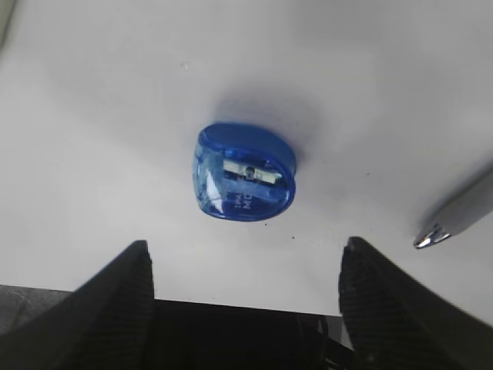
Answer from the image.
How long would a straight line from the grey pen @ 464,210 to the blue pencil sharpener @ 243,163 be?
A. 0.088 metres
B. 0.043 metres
A
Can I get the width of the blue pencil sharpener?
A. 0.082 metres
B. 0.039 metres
B
